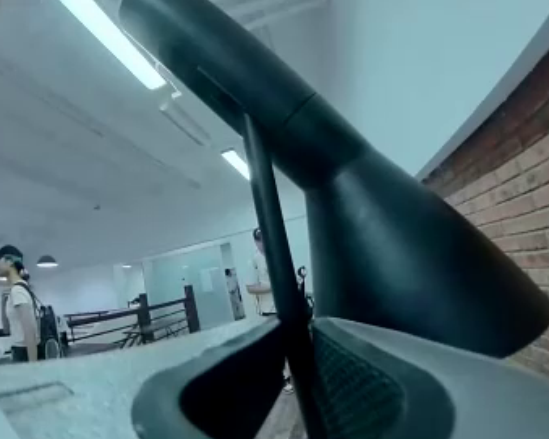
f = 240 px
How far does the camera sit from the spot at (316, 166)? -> 0.12 m.
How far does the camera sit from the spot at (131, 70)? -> 1.59 m.
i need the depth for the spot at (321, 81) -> 2.51 m.
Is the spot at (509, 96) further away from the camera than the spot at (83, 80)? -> No.
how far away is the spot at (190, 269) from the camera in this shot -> 5.97 m.
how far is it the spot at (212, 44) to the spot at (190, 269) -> 6.36 m.
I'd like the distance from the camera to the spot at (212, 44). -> 0.11 m.
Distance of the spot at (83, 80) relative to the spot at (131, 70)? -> 1.12 m.
